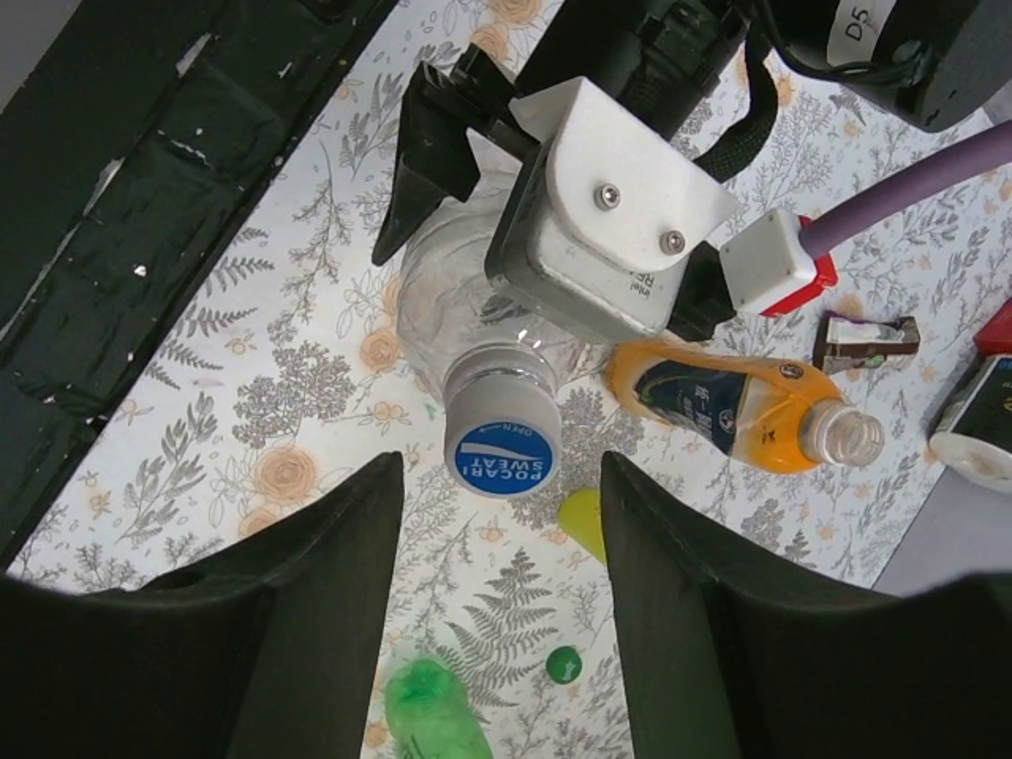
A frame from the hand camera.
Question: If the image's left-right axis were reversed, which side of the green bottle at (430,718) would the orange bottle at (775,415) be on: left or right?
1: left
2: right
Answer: 1: left

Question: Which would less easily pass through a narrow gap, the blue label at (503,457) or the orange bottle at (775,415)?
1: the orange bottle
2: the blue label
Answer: 1: the orange bottle

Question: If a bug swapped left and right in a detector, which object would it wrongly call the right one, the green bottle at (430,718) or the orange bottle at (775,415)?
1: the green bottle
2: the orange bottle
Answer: 1: the green bottle

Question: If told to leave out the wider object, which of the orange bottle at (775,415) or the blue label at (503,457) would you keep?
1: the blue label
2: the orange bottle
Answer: 1: the blue label

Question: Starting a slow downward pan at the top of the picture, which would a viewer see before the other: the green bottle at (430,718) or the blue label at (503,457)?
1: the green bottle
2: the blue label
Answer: 2: the blue label

